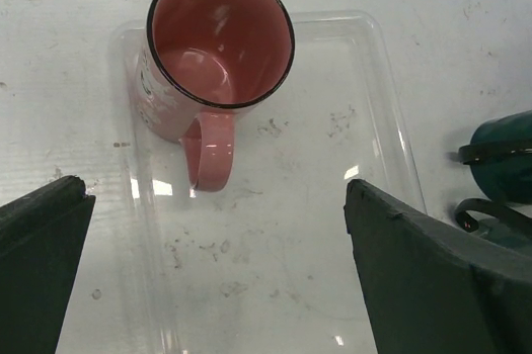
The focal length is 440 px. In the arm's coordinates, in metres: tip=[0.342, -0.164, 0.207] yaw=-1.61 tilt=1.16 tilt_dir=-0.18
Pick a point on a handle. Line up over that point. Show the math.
Handle: at (206, 140)
Spot straight below the gripper: (148, 222)
Error right in the picture ~ 0.017 m
Error up in the picture ~ 0.039 m
Picture right, in the arm's axes = (cos(yaw), sin(yaw)) = (cos(-1.61), sin(-1.61)) = (-0.039, -0.999)
Picture up, in the arm's axes = (-sin(yaw), cos(yaw)) = (0.999, -0.039)
Move = error right * picture right + error up * picture up = 0.017 * (-0.039, -0.999) + 0.039 * (0.999, -0.039) = (0.038, -0.019) m
Target = tip + move = (0.342, -0.164) + (0.038, -0.019) = (0.380, -0.183) m
Distance to move = sqrt(0.038**2 + (-0.019)**2) = 0.042 m
Lined up before moving (within 0.02 m)? 0.042 >= 0.02, so no
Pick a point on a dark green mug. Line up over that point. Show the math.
Dark green mug: at (517, 178)
Spot straight below the gripper: (148, 222)
Error right in the picture ~ 0.313 m
Error up in the picture ~ 0.041 m
Picture right, in the arm's axes = (cos(yaw), sin(yaw)) = (cos(-1.61), sin(-1.61)) = (-0.039, -0.999)
Picture up, in the arm's axes = (-sin(yaw), cos(yaw)) = (0.999, -0.039)
Move = error right * picture right + error up * picture up = 0.313 * (-0.039, -0.999) + 0.041 * (0.999, -0.039) = (0.029, -0.314) m
Target = tip + move = (0.342, -0.164) + (0.029, -0.314) = (0.371, -0.478) m
Distance to move = sqrt(0.029**2 + (-0.314)**2) = 0.315 m
Lined up before moving (within 0.02 m)? 0.315 >= 0.02, so no
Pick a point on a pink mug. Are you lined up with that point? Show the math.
Pink mug: at (218, 49)
Spot straight below the gripper: (148, 222)
Error right in the picture ~ 0.045 m
Error up in the picture ~ 0.134 m
Picture right, in the arm's axes = (cos(yaw), sin(yaw)) = (cos(-1.61), sin(-1.61)) = (-0.039, -0.999)
Picture up, in the arm's axes = (-sin(yaw), cos(yaw)) = (0.999, -0.039)
Move = error right * picture right + error up * picture up = 0.045 * (-0.039, -0.999) + 0.134 * (0.999, -0.039) = (0.132, -0.050) m
Target = tip + move = (0.342, -0.164) + (0.132, -0.050) = (0.474, -0.214) m
Distance to move = sqrt(0.132**2 + (-0.050)**2) = 0.141 m
Lined up (within 0.02 m)? 0.141 >= 0.02, so no
